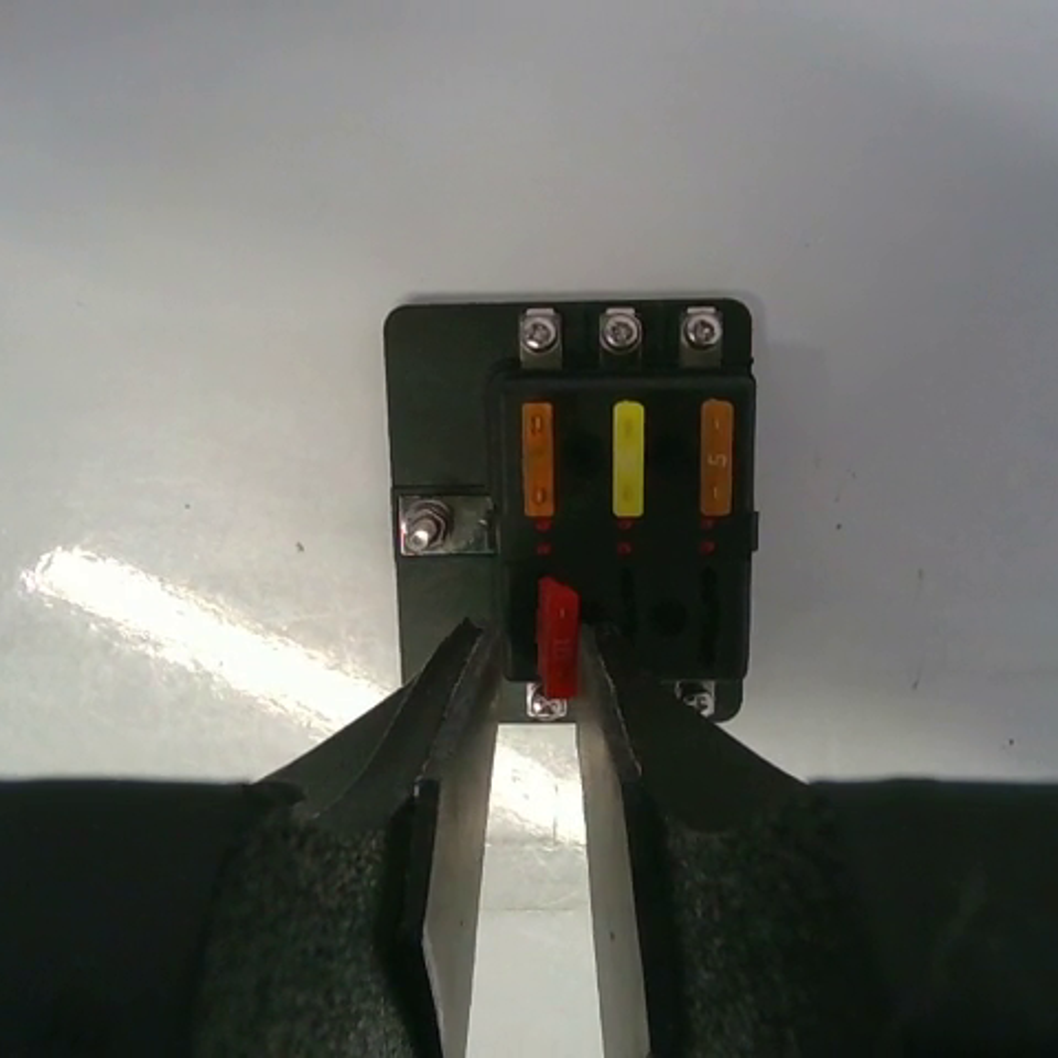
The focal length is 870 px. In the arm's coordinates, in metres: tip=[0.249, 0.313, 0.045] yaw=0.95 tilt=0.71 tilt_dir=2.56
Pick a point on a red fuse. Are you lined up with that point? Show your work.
Red fuse: pixel (558, 605)
Spot straight below the gripper: (523, 629)
Gap right in the picture ≈ 0.007 m
Gap up in the picture ≈ 0.006 m
Picture right, in the arm's axes = (cos(yaw), sin(yaw)) = (cos(0.95), sin(0.95)) = (0.582, 0.813)
Picture up, in the arm's axes = (-sin(yaw), cos(yaw)) = (-0.813, 0.582)
Move = gap right * picture right + gap up * picture up = 0.007 * (0.582, 0.813) + 0.006 * (-0.813, 0.582) = (-0.001, 0.009) m
Target = tip + move = (0.249, 0.313) + (-0.001, 0.009) = (0.248, 0.322) m
Length of the move = sqrt((-0.001)^2 + 0.009^2) = 0.009 m
Lined up (within 0.02 m)? 0.009 < 0.02, so yes
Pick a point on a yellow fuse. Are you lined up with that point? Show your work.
Yellow fuse: pixel (627, 497)
Spot straight below the gripper: (523, 629)
Gap right in the picture ≈ 0.018 m
Gap up in the picture ≈ 0.024 m
Picture right, in the arm's axes = (cos(yaw), sin(yaw)) = (cos(0.95), sin(0.95)) = (0.582, 0.813)
Picture up, in the arm's axes = (-sin(yaw), cos(yaw)) = (-0.813, 0.582)
Move = gap right * picture right + gap up * picture up = 0.018 * (0.582, 0.813) + 0.024 * (-0.813, 0.582) = (-0.009, 0.029) m
Target = tip + move = (0.249, 0.313) + (-0.009, 0.029) = (0.240, 0.342) m
Length of the move = sqrt((-0.009)^2 + 0.029^2) = 0.030 m
Lined up (within 0.02 m)? 0.030 >= 0.02, so no
